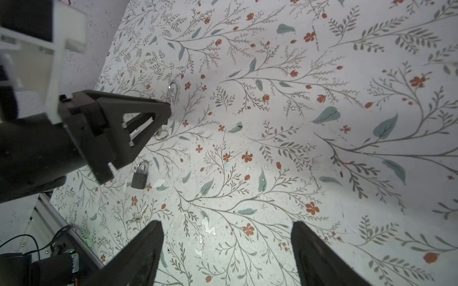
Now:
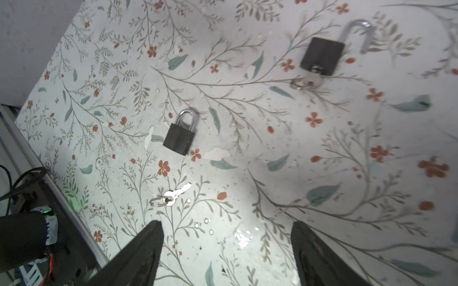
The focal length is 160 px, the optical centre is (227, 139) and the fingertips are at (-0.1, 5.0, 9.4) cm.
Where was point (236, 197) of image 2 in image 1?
[170, 204]
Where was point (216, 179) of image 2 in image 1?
[160, 197]
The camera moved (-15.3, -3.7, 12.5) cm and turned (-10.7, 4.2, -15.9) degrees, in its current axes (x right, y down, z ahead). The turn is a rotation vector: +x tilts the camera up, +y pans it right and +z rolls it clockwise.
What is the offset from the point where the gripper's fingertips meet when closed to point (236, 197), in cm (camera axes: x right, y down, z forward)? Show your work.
Same point in image 1: (170, 204)
Lens distortion: small
With the camera's turn undone = (170, 204) rotated by (10.7, -4.2, 15.9) degrees = (148, 154)
Shift in x = 148 - 236 = -88 px
Pixels from centre = 148 - 227 = -79 px
Depth = (focal length × move right - pixels from centre × move ahead) / shift = (160 × (-15.3) - (-79) × 12.5) / (-88) = (-2448 - (-987.5)) / (-88) = -1460.5 / (-88) = 16.6 cm
Right of the camera ≈ 0.9 cm
Down from the camera ≈ 5.7 cm
From the fingertips = (right, down, depth) - fingertips = (0.9, 5.7, 16.6) - (-0.1, 5.0, 9.4) = (1.0, 0.7, 7.2) cm
Between the fingers? no
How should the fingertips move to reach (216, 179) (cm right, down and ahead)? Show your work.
Same point in image 1: (160, 197)
Lens distortion: small
With the camera's turn undone = (160, 197) rotated by (10.7, -4.2, 15.9) degrees = (139, 145)
Shift in x = 139 - 216 = -77 px
Pixels from centre = 139 - 227 = -88 px
Depth = (focal length × move right - pixels from centre × move ahead) / shift = (160 × (-15.3) - (-88) × 12.5) / (-77) = (-2448 - (-1100)) / (-77) = -1348 / (-77) = 17.5 cm
Right of the camera ≈ -1.2 cm
Down from the camera ≈ 4.1 cm
From the fingertips = (right, down, depth) - fingertips = (-1.2, 4.1, 17.5) - (-0.1, 5.0, 9.4) = (-1.1, -0.9, 8.1) cm
Between the fingers? no
